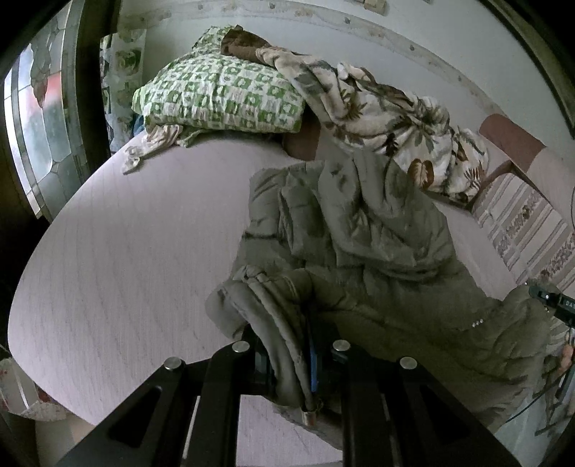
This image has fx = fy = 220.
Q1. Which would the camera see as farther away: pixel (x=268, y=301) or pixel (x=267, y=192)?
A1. pixel (x=267, y=192)

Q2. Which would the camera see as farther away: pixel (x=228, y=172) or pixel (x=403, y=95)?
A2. pixel (x=403, y=95)

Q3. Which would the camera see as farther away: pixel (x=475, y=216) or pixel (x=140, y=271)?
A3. pixel (x=475, y=216)

